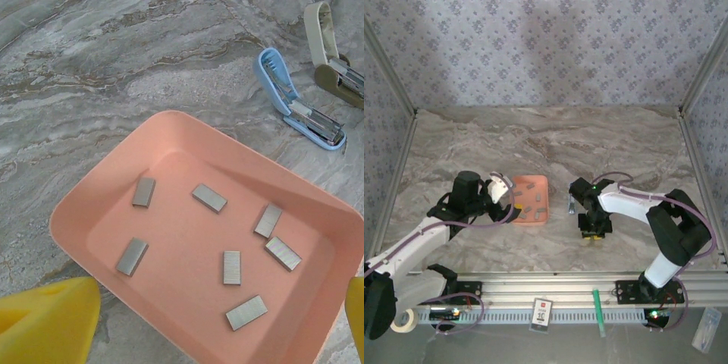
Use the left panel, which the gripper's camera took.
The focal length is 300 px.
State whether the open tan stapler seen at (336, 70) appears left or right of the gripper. right
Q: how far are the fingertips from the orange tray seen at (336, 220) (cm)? 14.6
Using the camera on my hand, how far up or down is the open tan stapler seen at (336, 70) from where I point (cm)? up by 4.6
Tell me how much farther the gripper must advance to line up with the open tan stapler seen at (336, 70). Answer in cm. 24.2
